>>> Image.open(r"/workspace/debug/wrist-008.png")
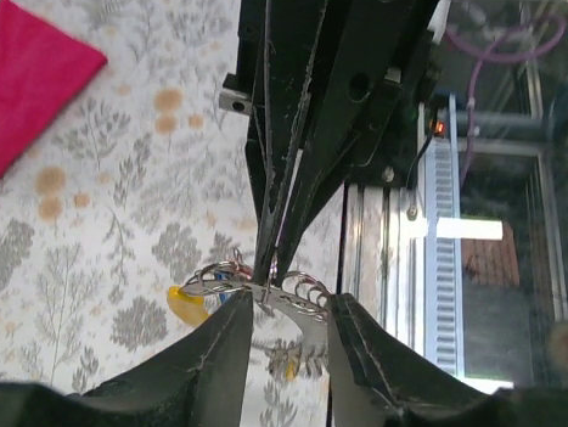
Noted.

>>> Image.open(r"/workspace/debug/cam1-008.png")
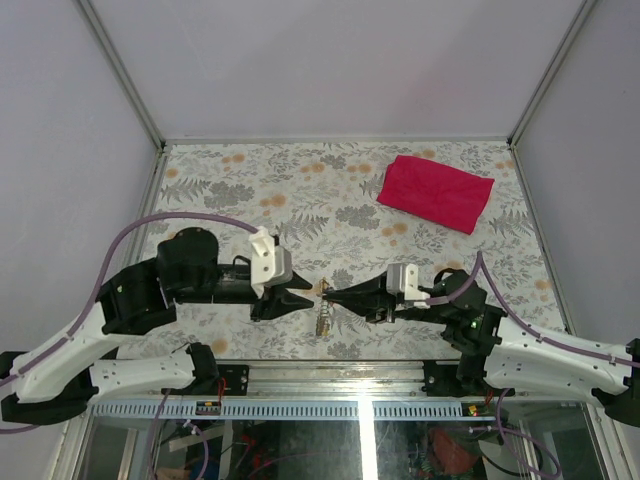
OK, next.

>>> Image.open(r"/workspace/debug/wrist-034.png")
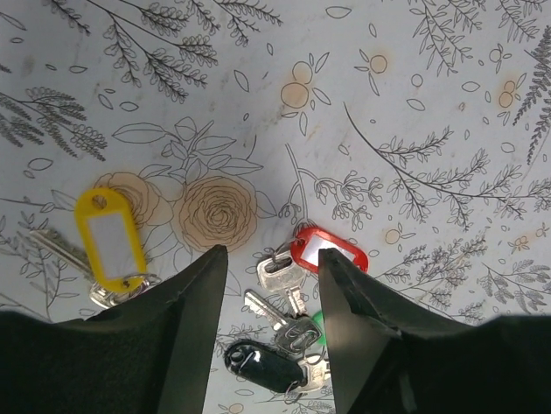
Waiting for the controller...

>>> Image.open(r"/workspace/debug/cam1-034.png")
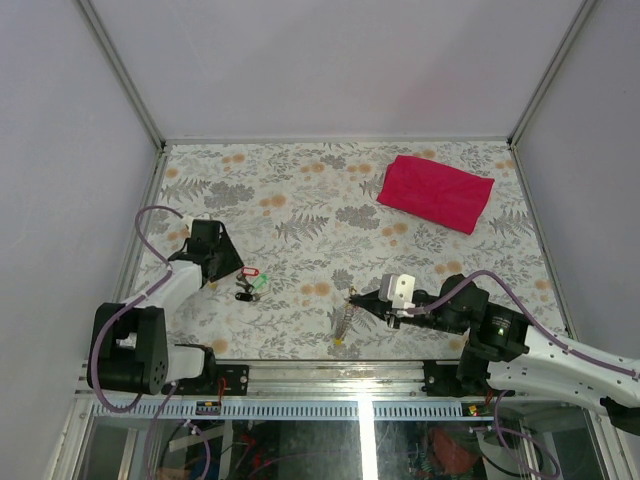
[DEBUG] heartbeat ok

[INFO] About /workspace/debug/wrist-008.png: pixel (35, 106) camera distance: 633 millimetres
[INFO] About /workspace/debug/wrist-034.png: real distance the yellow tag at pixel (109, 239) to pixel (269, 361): 106 millimetres
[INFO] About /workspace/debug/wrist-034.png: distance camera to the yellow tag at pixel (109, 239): 147 millimetres
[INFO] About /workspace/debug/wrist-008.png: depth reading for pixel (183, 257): 539 millimetres
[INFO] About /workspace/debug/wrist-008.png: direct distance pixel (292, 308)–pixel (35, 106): 572 millimetres
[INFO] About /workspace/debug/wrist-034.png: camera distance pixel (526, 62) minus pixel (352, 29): 26 millimetres
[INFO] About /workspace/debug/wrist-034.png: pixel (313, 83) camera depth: 151 millimetres
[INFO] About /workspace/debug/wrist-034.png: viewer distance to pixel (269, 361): 185 millimetres
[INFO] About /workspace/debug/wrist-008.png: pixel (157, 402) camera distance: 61 millimetres
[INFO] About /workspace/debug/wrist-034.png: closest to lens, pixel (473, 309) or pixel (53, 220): pixel (53, 220)
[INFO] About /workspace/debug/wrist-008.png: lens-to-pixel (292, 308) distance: 201 millimetres
